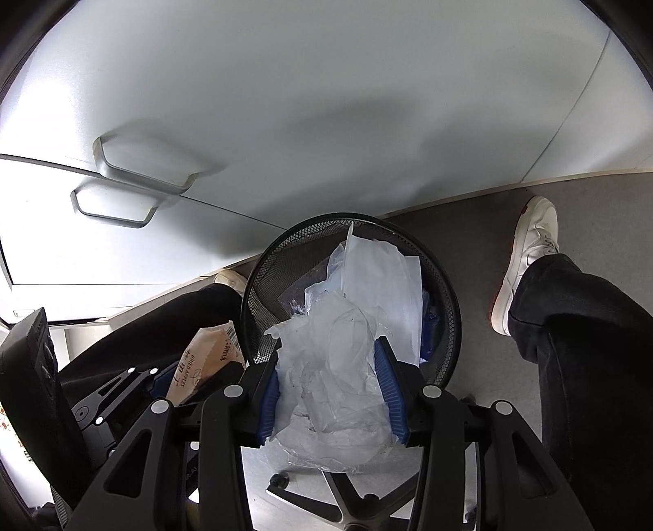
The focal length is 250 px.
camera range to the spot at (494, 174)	12.6 inches
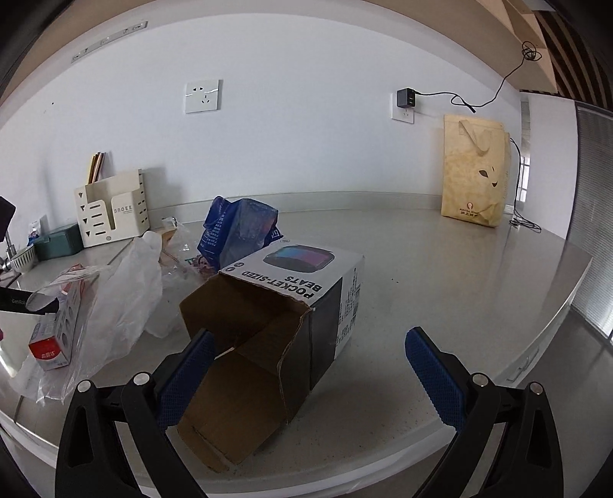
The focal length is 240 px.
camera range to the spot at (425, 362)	3.5 inches
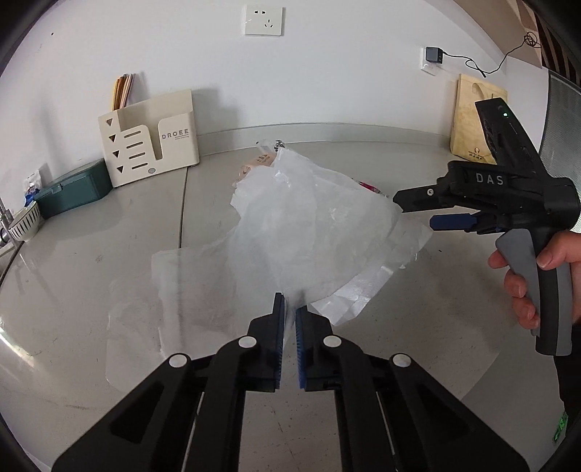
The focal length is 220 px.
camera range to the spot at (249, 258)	8.3 inches
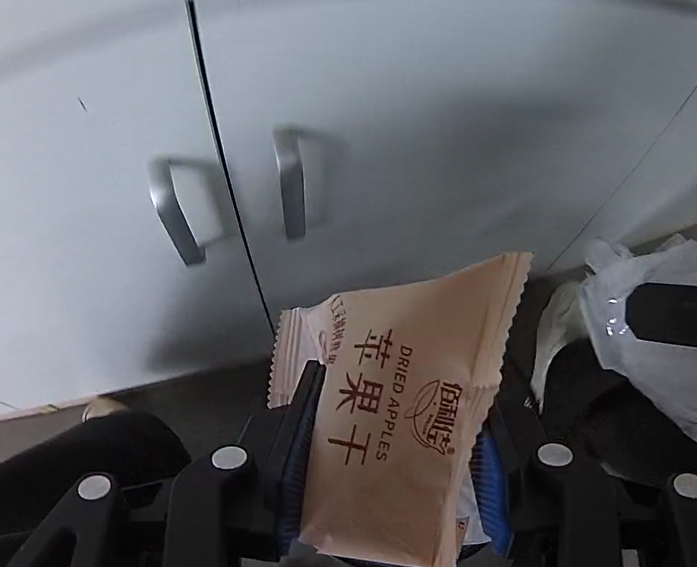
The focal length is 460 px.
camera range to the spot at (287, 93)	8.2 inches
